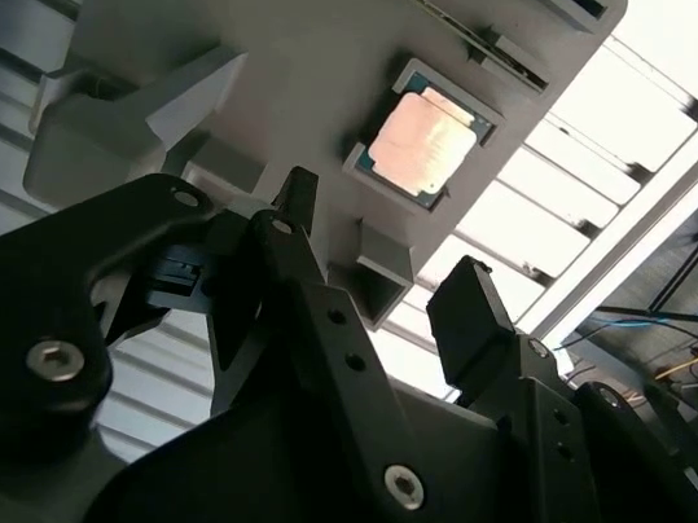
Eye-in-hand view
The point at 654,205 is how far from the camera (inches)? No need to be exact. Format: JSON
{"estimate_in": 11}
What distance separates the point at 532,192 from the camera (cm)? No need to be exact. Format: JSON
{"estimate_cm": 29}
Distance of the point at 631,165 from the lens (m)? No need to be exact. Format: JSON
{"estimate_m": 0.28}
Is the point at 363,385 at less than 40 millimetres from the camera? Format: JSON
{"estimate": false}
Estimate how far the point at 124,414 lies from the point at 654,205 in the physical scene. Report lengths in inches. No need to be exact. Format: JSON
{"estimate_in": 15}
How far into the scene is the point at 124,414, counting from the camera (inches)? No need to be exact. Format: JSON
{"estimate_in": 15}
